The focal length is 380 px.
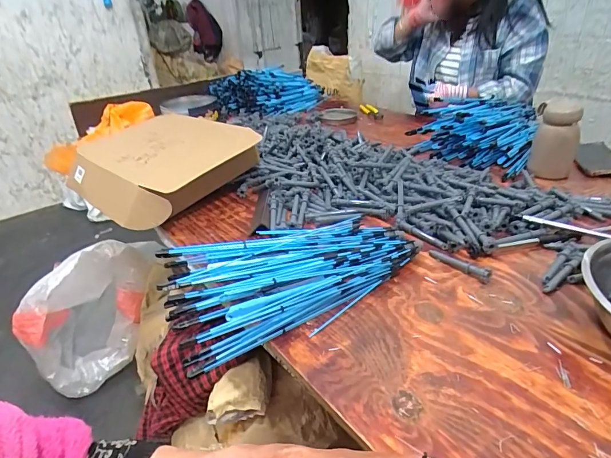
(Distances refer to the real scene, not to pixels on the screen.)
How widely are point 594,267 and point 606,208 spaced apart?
277 millimetres

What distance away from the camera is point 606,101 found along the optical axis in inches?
67.98

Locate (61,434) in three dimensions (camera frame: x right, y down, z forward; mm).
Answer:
(-189, 159, 298)

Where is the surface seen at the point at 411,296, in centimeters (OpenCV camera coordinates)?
(14.5, 9.2, 52.4)

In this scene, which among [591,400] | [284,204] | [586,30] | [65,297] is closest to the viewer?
[591,400]

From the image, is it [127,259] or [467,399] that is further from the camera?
[127,259]

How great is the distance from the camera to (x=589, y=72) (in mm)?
1780

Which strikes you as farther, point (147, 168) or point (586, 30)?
point (586, 30)

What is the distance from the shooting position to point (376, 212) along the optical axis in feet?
2.341

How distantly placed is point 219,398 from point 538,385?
516 millimetres

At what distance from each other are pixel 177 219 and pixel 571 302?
2.172ft

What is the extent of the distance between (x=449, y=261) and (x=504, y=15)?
1060 millimetres

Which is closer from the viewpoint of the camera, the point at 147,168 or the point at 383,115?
the point at 147,168

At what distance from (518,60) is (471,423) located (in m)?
1.268

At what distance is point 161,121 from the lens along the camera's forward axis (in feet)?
3.574

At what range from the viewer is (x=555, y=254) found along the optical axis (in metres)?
0.579

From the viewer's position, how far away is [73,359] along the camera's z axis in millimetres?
1367

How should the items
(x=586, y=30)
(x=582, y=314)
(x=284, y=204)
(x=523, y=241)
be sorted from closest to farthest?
(x=582, y=314) < (x=523, y=241) < (x=284, y=204) < (x=586, y=30)

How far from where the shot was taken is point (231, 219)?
0.754 m

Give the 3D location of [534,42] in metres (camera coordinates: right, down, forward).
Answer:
(0.734, -0.600, 1.235)

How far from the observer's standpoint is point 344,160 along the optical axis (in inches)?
34.18

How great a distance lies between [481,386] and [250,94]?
1421 mm

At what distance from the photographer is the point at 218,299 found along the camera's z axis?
512 mm
